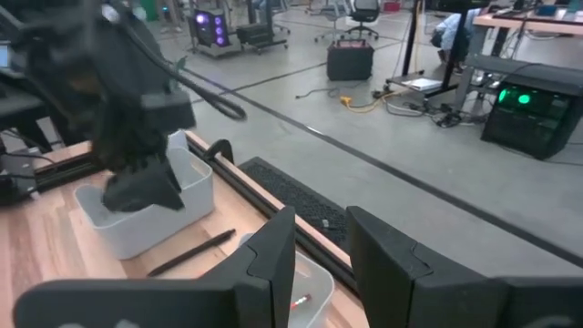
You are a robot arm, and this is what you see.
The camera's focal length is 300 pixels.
> Which is further into the scene, pixel <182, 33> or pixel <363, 123>? Use a full sentence.
Between pixel <363, 123> and pixel <182, 33>, the one that lies farther from the camera is pixel <182, 33>.
> Which is further into the scene, pixel <361, 45> or pixel <297, 137>? Use a full sentence.
Between pixel <297, 137> and pixel <361, 45>, the one that lies farther from the camera is pixel <361, 45>.
> Which is further into the scene, pixel <303, 14> or pixel <485, 71>? Use a full sentence.
Between pixel <485, 71> and pixel <303, 14>, the one that lies farther from the camera is pixel <303, 14>.
